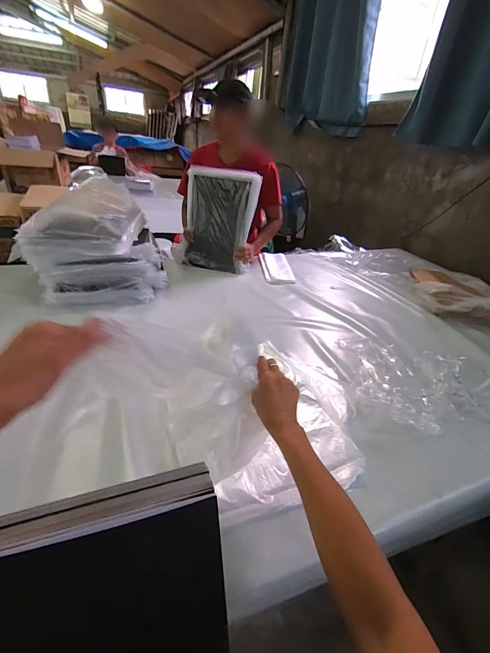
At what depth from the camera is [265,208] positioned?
157.9 cm

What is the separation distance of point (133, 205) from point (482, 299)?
4.497 ft

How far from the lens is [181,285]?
48.80 inches

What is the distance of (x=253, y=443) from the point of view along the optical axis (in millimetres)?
515

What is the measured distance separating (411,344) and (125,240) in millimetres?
968

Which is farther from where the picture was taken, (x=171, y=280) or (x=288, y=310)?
(x=171, y=280)

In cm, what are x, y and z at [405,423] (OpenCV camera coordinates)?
(34.9, 21.1, 68.9)

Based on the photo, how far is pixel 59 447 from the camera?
0.580 meters

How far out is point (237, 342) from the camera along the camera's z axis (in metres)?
0.489

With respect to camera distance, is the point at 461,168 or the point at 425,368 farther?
the point at 461,168

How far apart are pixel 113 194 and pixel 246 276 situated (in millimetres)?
622

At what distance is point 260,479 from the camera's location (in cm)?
56.1

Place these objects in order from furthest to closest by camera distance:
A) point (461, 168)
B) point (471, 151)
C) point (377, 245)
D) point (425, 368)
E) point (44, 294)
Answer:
point (377, 245) → point (461, 168) → point (471, 151) → point (44, 294) → point (425, 368)

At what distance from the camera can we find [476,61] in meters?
1.461

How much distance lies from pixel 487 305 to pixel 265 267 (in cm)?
86.0

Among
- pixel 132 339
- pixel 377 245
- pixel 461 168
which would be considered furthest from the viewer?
pixel 377 245

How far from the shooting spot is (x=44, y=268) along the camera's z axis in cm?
100.9

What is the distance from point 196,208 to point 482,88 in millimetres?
1417

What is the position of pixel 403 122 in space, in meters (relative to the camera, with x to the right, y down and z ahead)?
(0.913, -1.176, 1.830)

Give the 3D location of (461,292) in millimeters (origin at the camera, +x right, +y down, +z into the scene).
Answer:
(777, -121, 1140)

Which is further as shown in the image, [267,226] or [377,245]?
[377,245]

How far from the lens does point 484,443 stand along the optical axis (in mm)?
691

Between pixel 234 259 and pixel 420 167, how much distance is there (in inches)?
56.59
